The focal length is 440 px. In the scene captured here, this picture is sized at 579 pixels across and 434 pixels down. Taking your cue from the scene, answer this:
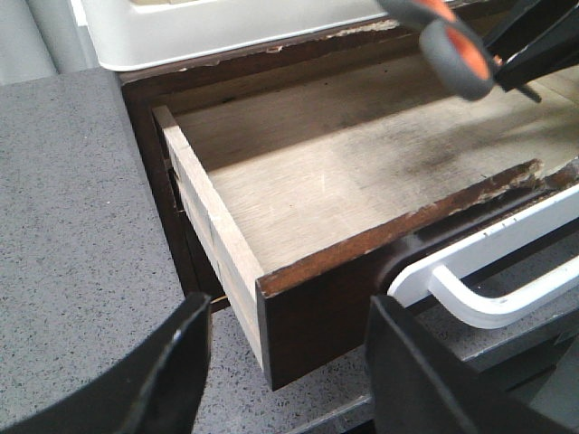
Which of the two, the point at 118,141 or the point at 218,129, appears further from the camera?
the point at 118,141

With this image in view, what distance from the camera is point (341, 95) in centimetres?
37.0

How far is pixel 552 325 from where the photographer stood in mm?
349

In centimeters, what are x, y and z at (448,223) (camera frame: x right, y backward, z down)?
(6.4, -18.0, 1.0)

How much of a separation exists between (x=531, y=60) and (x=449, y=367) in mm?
234

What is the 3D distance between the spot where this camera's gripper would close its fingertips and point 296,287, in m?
0.038

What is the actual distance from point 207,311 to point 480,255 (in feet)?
0.476

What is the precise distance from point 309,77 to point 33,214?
311mm

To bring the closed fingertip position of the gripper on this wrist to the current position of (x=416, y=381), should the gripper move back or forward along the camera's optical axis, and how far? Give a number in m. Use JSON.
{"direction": "back", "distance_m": 0.037}

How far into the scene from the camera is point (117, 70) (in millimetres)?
226

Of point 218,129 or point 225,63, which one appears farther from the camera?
point 218,129

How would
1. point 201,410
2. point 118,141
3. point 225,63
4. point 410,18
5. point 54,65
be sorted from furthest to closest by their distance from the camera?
1. point 54,65
2. point 118,141
3. point 201,410
4. point 225,63
5. point 410,18

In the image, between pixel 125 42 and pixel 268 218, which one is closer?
pixel 125 42

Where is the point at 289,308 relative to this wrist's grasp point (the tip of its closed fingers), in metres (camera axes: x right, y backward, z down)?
(0.000, -0.044, 0.006)

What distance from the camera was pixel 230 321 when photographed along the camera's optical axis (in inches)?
14.08

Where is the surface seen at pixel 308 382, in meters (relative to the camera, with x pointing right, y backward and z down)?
(0.013, -0.320, 0.131)

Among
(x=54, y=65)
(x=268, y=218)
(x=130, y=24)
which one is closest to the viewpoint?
(x=130, y=24)

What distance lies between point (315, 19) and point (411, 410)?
221 millimetres

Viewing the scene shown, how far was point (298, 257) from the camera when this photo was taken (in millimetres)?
255

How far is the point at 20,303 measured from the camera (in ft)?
1.235

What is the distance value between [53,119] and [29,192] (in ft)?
0.474

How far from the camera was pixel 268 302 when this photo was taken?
15.1 centimetres

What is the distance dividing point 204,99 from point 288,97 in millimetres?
67

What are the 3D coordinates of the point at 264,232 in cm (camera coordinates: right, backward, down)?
(-1.5, -26.8, 2.0)

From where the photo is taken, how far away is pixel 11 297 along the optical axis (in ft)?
1.253

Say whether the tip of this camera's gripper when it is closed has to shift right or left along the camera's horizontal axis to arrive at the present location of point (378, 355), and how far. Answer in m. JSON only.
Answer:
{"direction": "right", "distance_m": 0.020}

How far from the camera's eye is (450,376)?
7.6cm
